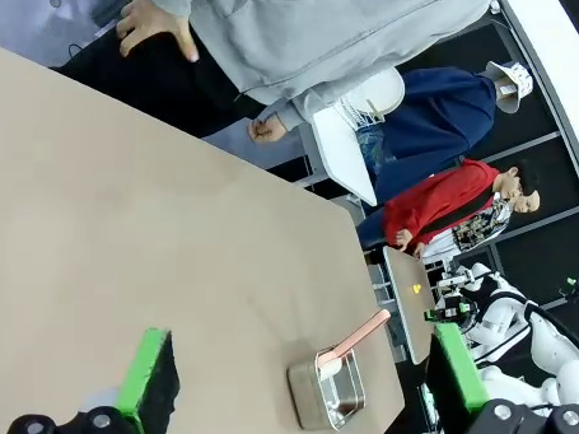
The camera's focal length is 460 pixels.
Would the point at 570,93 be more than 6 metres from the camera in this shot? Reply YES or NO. NO
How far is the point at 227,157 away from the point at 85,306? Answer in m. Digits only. 0.411
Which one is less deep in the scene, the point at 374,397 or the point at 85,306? point at 85,306
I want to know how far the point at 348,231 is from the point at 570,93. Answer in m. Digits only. 4.370
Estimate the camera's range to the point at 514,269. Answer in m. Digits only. 4.676
